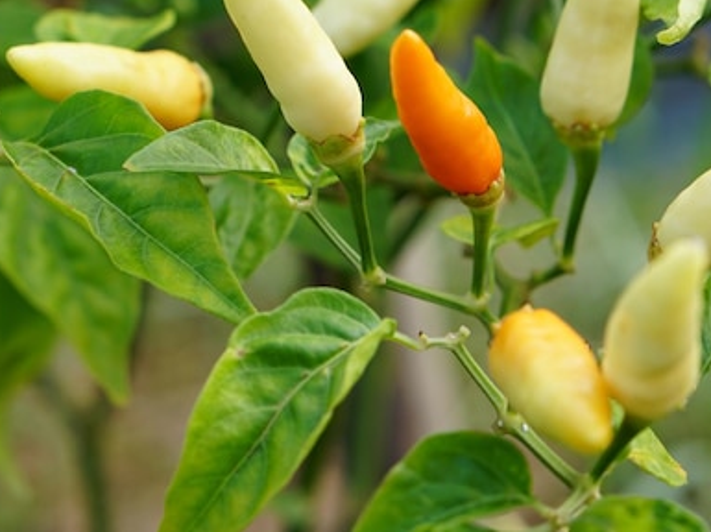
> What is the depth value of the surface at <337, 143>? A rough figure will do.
0.31 m.
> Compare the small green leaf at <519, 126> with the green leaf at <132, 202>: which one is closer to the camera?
The green leaf, I think.
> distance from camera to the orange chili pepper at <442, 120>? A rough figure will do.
I'd say 0.31 m.
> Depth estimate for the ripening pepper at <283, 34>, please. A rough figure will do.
Roughly 0.30 m.
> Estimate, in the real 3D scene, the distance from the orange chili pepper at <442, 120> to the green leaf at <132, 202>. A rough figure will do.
About 0.05 m.
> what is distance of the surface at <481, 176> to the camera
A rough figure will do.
It's about 0.32 m away.
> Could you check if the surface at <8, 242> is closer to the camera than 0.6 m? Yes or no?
Yes.
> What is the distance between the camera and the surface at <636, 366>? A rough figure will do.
I'd estimate 0.27 m.
